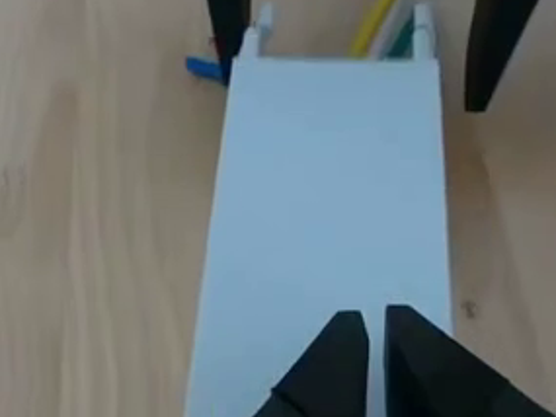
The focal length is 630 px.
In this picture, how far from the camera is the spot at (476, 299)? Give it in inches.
6.8 inches
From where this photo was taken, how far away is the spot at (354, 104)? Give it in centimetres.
15.1 centimetres
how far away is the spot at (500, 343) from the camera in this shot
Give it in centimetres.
16.6 centimetres
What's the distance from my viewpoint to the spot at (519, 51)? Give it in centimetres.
21.8 centimetres
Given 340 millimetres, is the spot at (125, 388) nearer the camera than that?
yes
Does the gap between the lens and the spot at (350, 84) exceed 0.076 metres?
yes
